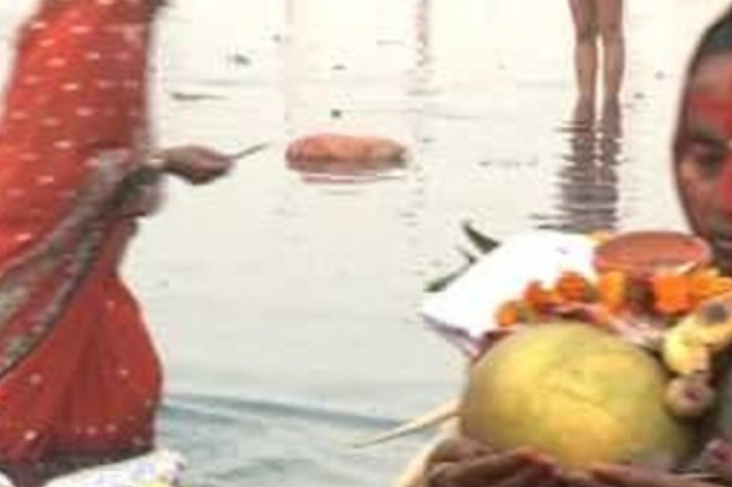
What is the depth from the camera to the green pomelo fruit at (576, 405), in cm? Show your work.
Opposite edges: (464, 383), (692, 429)
Physical span across the line of sight ≈ 23.9 cm
Span in the image = √((692 − 464)² + (429 − 383)²) = 233 px
Focal length ≈ 2840 px
Distance = focal length × physical span / span in the image = 2840 × 23.9 / 233 = 291.3 cm
